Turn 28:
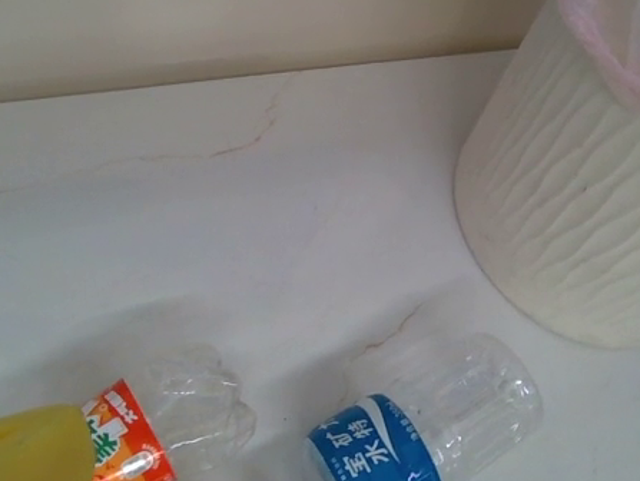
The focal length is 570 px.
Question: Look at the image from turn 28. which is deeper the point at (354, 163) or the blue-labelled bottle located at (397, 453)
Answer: point at (354, 163)

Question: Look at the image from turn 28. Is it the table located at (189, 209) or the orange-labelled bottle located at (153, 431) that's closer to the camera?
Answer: orange-labelled bottle

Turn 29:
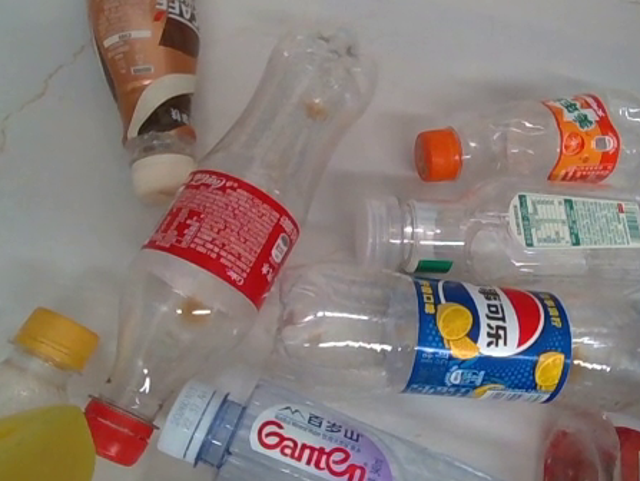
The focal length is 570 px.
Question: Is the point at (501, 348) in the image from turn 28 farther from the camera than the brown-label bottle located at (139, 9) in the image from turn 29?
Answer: Yes

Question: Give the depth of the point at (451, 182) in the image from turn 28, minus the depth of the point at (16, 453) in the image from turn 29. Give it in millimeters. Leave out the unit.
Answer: 355

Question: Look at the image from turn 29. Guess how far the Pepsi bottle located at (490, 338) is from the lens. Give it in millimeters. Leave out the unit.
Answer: 254

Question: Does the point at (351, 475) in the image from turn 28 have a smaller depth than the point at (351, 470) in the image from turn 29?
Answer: No

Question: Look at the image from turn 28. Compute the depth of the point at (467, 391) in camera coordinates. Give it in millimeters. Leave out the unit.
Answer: 337

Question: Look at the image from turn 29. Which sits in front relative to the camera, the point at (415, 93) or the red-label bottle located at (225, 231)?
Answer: red-label bottle located at (225, 231)

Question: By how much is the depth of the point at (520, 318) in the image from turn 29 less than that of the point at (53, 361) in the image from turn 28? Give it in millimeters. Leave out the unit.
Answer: 64

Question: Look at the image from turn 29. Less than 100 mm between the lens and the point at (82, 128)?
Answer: No

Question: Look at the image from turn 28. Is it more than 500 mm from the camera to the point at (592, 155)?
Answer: No

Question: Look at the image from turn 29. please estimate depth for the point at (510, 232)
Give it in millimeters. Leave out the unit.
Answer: 280

